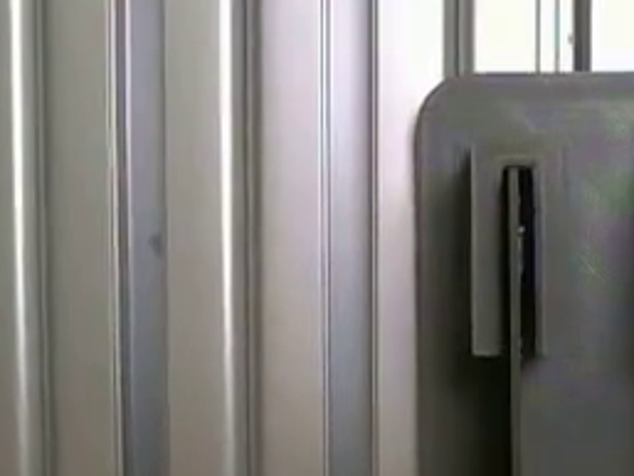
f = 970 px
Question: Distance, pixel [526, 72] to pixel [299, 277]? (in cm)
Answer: 5.8 centimetres

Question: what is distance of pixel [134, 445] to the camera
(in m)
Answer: 0.194 metres

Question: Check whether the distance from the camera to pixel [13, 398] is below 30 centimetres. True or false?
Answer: true

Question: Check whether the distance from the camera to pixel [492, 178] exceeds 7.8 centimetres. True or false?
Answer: true

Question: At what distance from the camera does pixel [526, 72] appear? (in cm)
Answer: 17.9 centimetres

